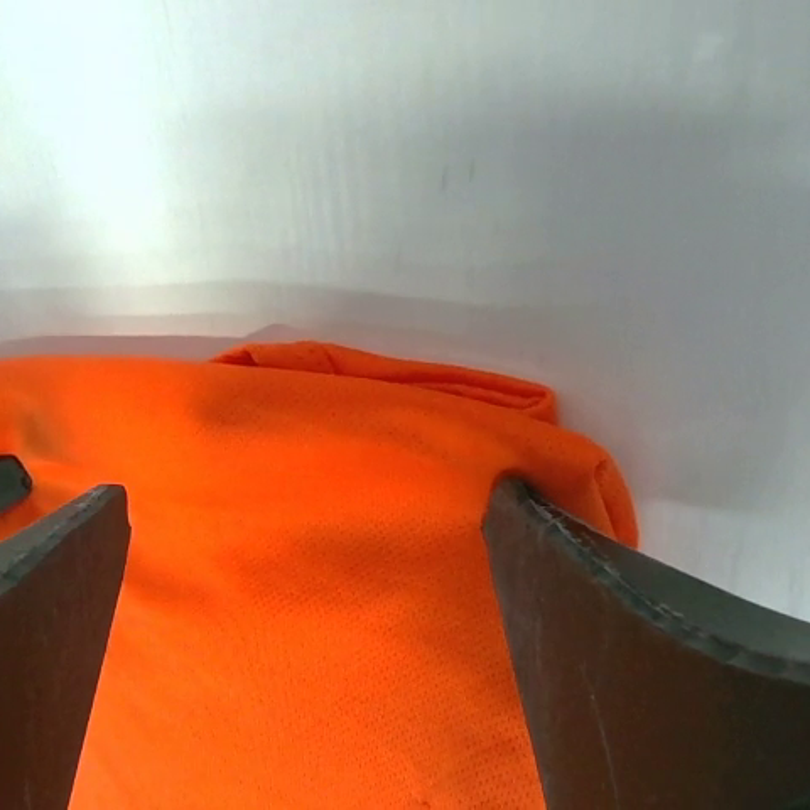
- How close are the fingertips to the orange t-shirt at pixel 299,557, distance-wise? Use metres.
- Approximately 0.034 metres.
